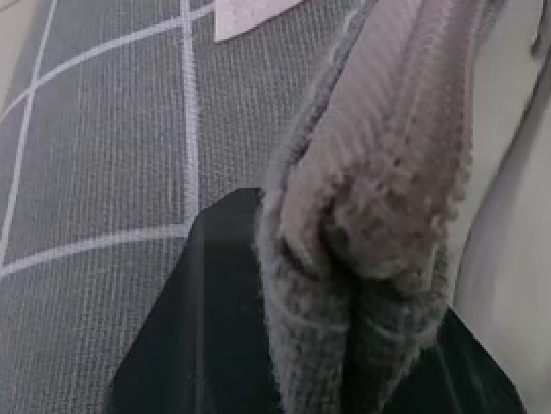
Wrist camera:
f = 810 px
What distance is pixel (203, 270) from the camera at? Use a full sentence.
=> In this image, the depth of pixel (203, 270) is roughly 7.0 centimeters.
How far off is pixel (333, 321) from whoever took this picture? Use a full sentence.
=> The z-distance from the camera to pixel (333, 321) is 6.3 centimeters.
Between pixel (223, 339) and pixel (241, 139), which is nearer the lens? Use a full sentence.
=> Measured from the camera, the closer of pixel (241, 139) and pixel (223, 339) is pixel (223, 339).
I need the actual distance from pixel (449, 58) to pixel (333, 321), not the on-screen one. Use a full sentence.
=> The straight-line distance between pixel (449, 58) and pixel (333, 321) is 2.4 centimeters.
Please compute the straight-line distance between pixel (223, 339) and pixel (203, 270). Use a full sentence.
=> The vector from pixel (223, 339) to pixel (203, 270) has a length of 0.8 centimeters.
